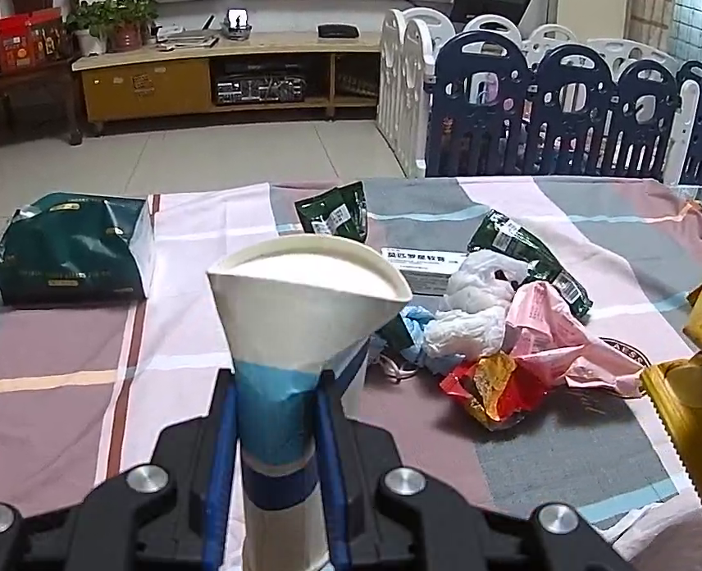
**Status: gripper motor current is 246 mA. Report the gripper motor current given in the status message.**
The gripper motor current is 246 mA.

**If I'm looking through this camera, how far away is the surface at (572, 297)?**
18.2 inches

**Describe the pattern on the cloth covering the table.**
It has a plaid pattern of large blocks crossed by stripes.

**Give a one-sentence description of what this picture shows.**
A gripper squeezes a paper cup above a cloth-covered table scattered with wrappers and packets, with a play fence and a low cabinet in the room behind.

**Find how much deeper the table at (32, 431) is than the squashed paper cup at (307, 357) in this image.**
7.9 inches

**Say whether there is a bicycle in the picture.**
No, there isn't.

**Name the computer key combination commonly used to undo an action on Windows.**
Ctrl+Z

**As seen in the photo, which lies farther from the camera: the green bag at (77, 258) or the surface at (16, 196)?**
The surface at (16, 196)

